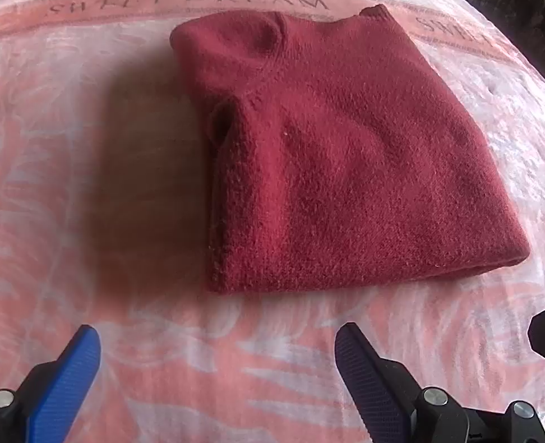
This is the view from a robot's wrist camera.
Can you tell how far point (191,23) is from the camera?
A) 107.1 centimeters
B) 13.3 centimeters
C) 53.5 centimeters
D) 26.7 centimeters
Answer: D
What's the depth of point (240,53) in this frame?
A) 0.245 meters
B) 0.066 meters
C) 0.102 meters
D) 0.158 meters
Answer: A
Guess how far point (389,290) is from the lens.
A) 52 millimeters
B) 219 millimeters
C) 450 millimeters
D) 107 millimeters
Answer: B
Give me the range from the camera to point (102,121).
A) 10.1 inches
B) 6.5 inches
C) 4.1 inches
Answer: A
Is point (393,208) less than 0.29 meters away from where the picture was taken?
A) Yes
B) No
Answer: A
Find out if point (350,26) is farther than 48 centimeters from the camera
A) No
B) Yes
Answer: A
